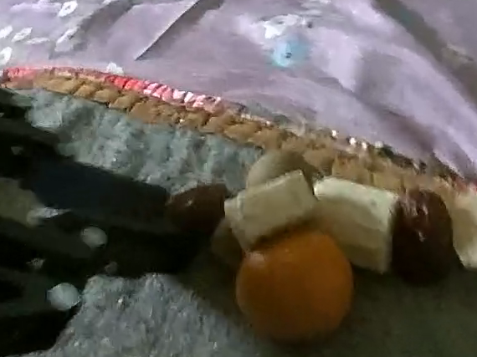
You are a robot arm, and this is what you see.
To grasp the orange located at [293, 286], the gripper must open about 0.034 m.
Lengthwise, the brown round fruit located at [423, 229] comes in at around 0.030 m.
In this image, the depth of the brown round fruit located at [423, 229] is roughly 0.154 m.
